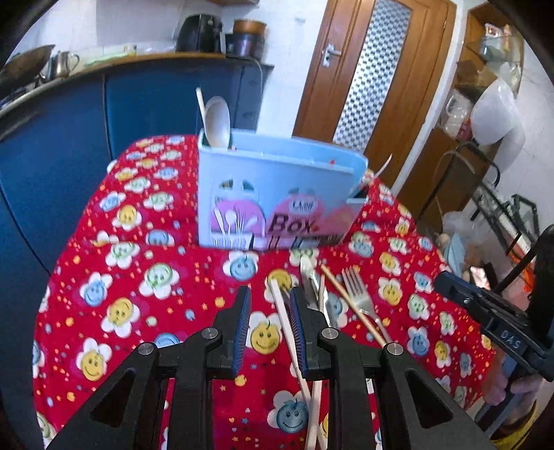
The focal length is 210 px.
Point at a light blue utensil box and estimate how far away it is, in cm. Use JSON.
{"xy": [277, 194], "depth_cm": 19.0}
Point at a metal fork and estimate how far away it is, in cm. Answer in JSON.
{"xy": [358, 291], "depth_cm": 21.8}
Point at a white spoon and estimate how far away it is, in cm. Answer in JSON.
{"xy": [217, 121], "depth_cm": 17.9}
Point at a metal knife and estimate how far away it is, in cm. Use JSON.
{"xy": [310, 280], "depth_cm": 21.5}
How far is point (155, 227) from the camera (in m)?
0.240
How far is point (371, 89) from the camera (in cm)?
106.9
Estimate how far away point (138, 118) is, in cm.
53.5
